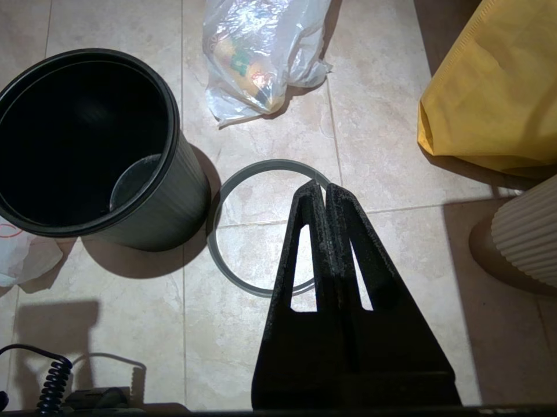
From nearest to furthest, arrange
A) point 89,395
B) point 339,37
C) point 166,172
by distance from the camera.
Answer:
point 166,172
point 89,395
point 339,37

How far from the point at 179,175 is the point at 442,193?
47.3 cm

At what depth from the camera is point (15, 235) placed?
58.1 cm

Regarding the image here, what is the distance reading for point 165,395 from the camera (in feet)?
2.067

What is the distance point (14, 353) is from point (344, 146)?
70.3 centimetres

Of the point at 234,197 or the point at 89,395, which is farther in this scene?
the point at 234,197

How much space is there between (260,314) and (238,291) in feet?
0.186

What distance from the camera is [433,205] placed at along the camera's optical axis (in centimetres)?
68.2

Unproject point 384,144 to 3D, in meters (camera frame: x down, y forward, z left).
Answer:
(-0.125, 0.723, -0.208)

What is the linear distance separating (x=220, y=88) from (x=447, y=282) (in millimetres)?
566

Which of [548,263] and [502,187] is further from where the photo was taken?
[502,187]

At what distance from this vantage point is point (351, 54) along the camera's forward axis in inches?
30.68

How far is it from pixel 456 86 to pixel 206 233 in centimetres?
49.4

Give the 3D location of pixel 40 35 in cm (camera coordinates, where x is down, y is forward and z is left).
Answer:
(-38.2, 84.5, 52.3)

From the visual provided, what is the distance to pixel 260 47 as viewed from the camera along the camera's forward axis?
28.14 inches

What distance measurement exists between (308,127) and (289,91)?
0.091 meters

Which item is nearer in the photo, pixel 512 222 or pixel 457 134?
pixel 512 222

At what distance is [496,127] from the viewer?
55.1 cm

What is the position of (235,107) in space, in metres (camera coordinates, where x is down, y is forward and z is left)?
(-0.202, 0.756, 0.085)

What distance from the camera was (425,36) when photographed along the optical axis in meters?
0.777

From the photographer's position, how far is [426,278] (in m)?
0.647

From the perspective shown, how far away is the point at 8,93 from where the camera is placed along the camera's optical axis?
50.5 cm

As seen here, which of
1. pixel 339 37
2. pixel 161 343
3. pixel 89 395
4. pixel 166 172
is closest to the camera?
pixel 166 172
